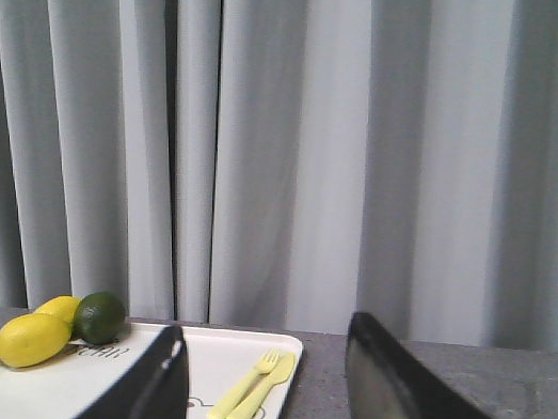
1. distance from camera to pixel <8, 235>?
The camera sees pixel <8, 235> at a depth of 864 millimeters.
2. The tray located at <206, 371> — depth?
Along the camera's viewing axis, the tray located at <206, 371> is 638 millimeters out.
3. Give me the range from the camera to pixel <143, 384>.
Pixel <143, 384> is at a depth of 85 millimeters.
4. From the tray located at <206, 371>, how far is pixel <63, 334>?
The distance of the tray located at <206, 371> from pixel <63, 334> is about 191 millimeters.
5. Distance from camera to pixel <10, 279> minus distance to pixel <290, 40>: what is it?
Measured from the camera, pixel <10, 279> sits behind pixel <290, 40> by 140 millimeters.
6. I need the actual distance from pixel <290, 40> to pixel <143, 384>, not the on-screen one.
The distance from pixel <290, 40> to pixel <143, 384> is 704 millimeters.
